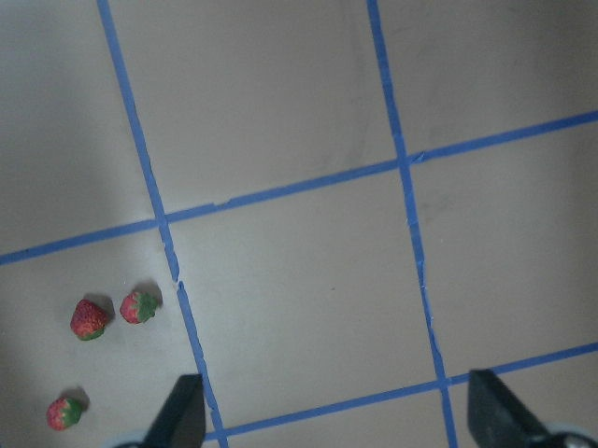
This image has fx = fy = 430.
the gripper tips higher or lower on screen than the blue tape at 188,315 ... lower
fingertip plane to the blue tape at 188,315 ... 10.9 inches
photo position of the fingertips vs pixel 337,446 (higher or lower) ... higher
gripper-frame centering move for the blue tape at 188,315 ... 5.1 inches left, then 2.5 inches down
